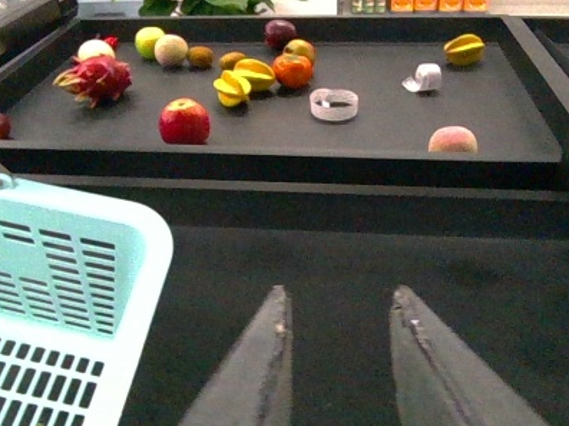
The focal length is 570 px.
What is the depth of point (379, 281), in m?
0.751
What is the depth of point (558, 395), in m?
0.601
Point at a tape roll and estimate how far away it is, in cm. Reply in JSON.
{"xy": [336, 102], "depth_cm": 117.3}
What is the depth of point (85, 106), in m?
1.233
